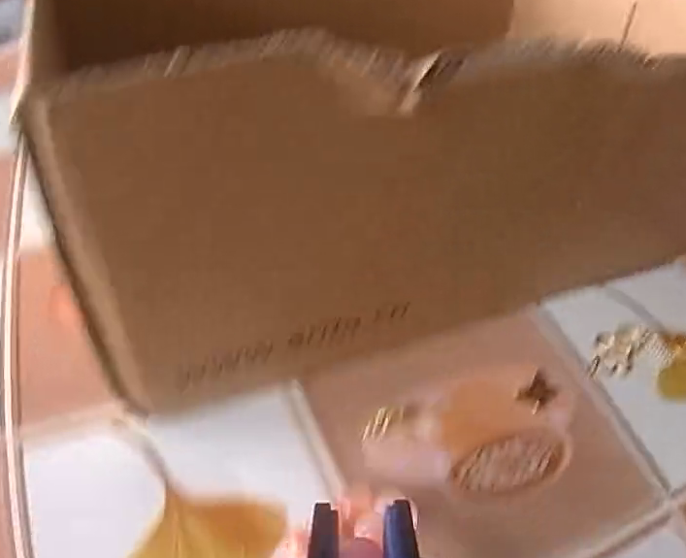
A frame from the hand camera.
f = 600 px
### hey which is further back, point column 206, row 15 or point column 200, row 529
point column 206, row 15

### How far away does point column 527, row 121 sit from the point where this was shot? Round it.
15cm

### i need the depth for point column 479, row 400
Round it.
19cm

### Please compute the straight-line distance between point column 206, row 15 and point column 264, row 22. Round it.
3cm

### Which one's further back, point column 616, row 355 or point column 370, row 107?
point column 616, row 355

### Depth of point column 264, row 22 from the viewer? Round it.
32cm

